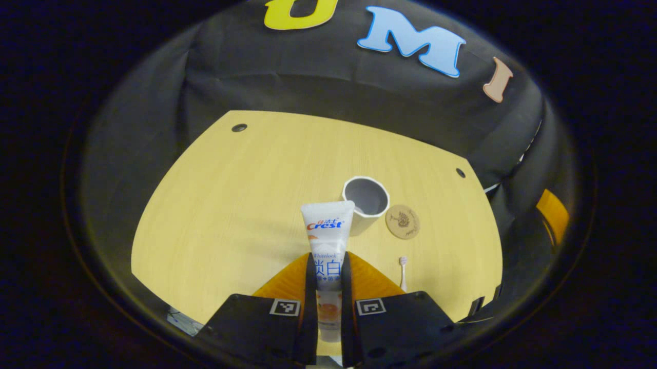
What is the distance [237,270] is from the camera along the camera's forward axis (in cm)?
23.5

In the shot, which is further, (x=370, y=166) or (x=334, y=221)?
(x=370, y=166)

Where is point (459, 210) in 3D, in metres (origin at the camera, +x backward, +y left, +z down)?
(-0.408, -0.437, 0.092)

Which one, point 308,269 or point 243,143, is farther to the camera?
point 243,143

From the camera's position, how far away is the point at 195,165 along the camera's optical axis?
0.377m

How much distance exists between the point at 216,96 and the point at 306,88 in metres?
0.484

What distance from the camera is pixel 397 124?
1.997ft

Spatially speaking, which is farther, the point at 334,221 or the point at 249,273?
the point at 249,273

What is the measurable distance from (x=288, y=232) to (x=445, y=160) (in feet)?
2.352

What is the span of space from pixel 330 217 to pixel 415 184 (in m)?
0.420

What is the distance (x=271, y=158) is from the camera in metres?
0.440

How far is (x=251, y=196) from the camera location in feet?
1.147

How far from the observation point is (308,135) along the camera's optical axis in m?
0.541

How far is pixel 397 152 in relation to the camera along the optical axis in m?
0.554

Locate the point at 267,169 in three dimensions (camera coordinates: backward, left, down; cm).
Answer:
(-40.8, 16.4, -5.0)

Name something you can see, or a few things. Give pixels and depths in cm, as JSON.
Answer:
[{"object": "yellow wooden table", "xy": [246, 215], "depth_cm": 31.6}, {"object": "white toothpaste tube", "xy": [327, 231], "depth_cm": 13.0}, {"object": "white cup", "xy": [365, 197], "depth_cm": 32.5}, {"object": "round cork coaster", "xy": [402, 222], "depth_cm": 36.2}, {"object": "pale pink toothbrush", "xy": [403, 263], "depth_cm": 28.8}]

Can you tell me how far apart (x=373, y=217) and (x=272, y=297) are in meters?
0.205

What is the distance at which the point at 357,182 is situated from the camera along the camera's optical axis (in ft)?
0.983
